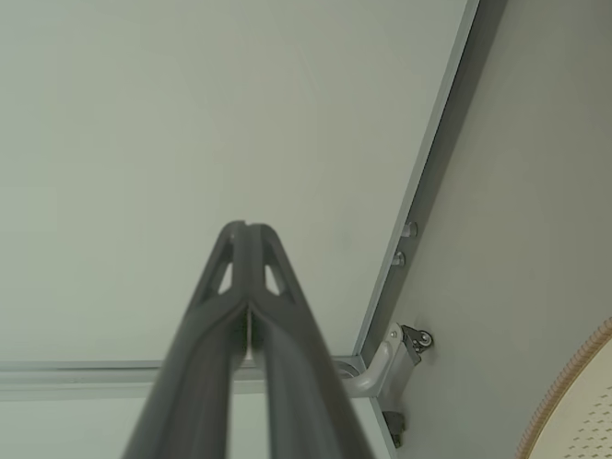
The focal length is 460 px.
<question>For this image, is pixel (24, 203) less than 1 m away from the camera? Reply YES or NO.</question>
<answer>YES</answer>
<question>what's the real distance pixel (274, 9) to pixel (512, 291)
Answer in m.</question>
<answer>0.561</answer>
<question>Looking at this photo, would you say pixel (274, 9) is nearer to the camera than pixel (583, 410)? Reply YES or NO.</question>
<answer>NO</answer>
<question>In this picture, how far from the camera is pixel (512, 291)? Answer in m.</question>
<answer>0.748</answer>
<question>Tell me if pixel (438, 79) is beyond 1 m from the camera. Reply YES or NO.</question>
<answer>NO</answer>
<question>Pixel (531, 307) and pixel (467, 453): which of them is farther from the lens?</question>
<answer>pixel (467, 453)</answer>
<question>In three-dimensional space, how far apart are pixel (583, 410) and pixel (531, 307)? Answer in m.</question>
<answer>0.245</answer>
<question>How far from pixel (438, 79) is pixel (467, 453)? Answer in m.</question>
<answer>0.649</answer>
